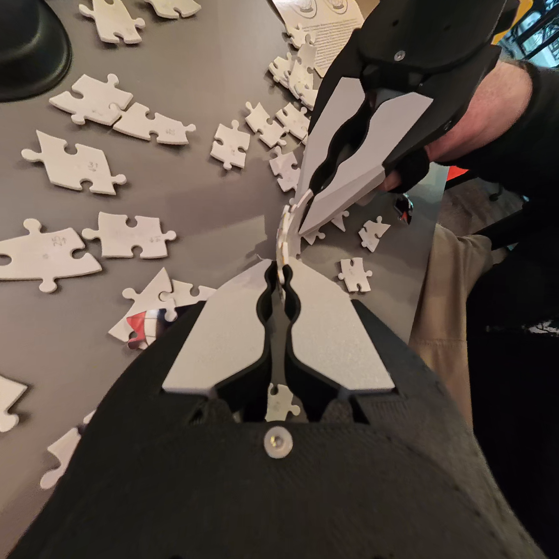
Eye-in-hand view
In the actual world, the surface at (315, 307) is how far from the surface at (314, 187)?

around 101 millimetres

In the actual world, the surface at (11, 214) is how far from the surface at (253, 385)?

around 138 millimetres

In the actual world, the surface at (14, 408) is how far from the surface at (91, 361)?

around 29 millimetres

Is the surface at (14, 408) at less than 40 millimetres from the camera?

no

The surface at (11, 214) is less than 270 millimetres from camera, true?

yes

Give me the depth of the surface at (91, 361).

around 111 millimetres

